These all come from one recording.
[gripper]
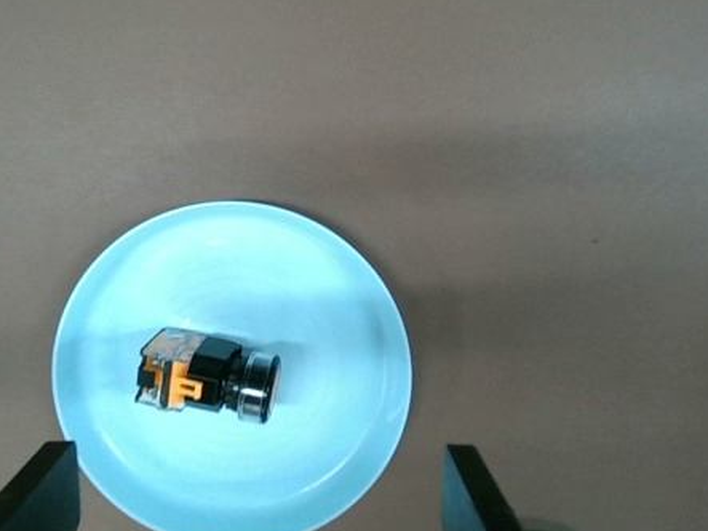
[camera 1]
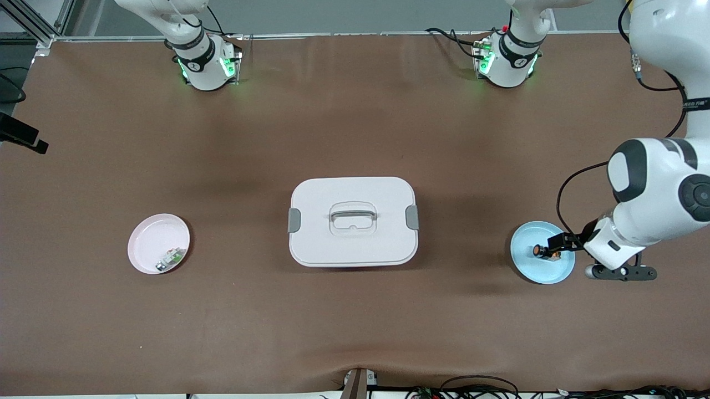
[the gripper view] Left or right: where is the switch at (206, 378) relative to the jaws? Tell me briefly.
Left, no doubt.
